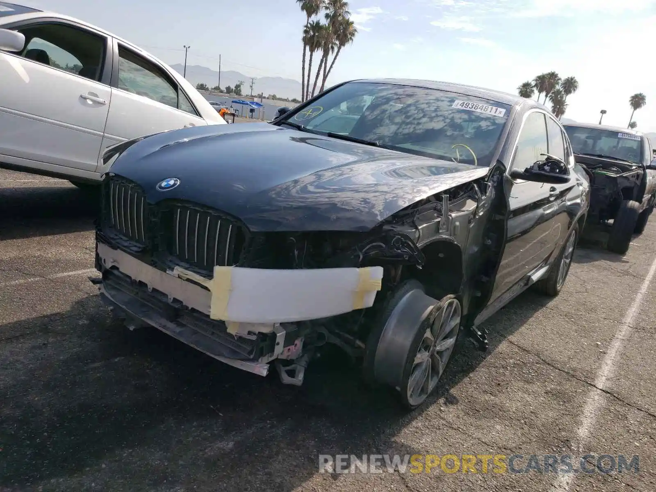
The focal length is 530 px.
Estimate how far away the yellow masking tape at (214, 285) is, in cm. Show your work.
Edges: (173, 272), (232, 272)
True size ≈ 23.9 cm
Apparent size = 232 - 173 = 59 px
Distance from the camera = focal length * true size / apparent size = 530 * 23.9 / 59 = 214.7 cm
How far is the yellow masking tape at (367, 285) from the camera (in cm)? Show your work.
Edges: (371, 267), (364, 308)
True size ≈ 18.2 cm
Apparent size = sqrt((371 - 364)^2 + (308 - 267)^2) = 42 px
Distance from the camera = focal length * true size / apparent size = 530 * 18.2 / 42 = 229.7 cm
